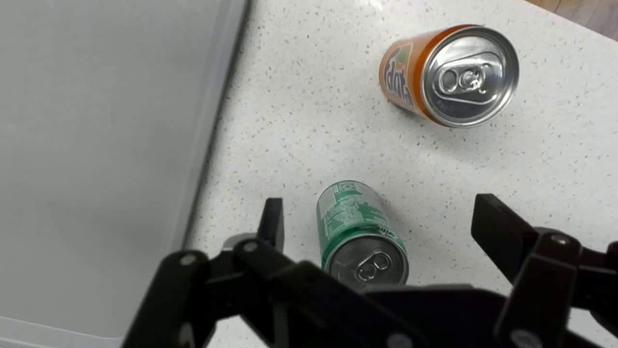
Check which of pixel [133, 141] and the upright green aluminium can near [357, 218] is farther from the camera. Answer: pixel [133, 141]
Check which of pixel [436, 46] and pixel [287, 119] is farther from the camera. Answer: pixel [287, 119]
Check which of pixel [22, 236] and pixel [157, 282] is farther from the camera. Answer: pixel [22, 236]
Is the separation between pixel [119, 297] and the camera under 64 centimetres? Answer: yes
